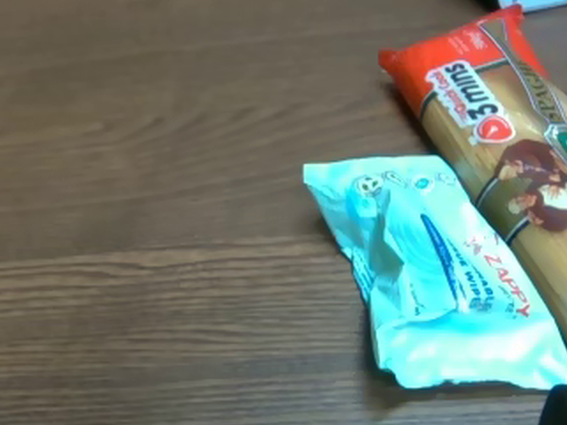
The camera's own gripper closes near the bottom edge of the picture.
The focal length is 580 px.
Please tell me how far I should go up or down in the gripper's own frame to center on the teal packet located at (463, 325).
Down: 71 mm.
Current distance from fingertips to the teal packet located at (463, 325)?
Roughly 171 mm.
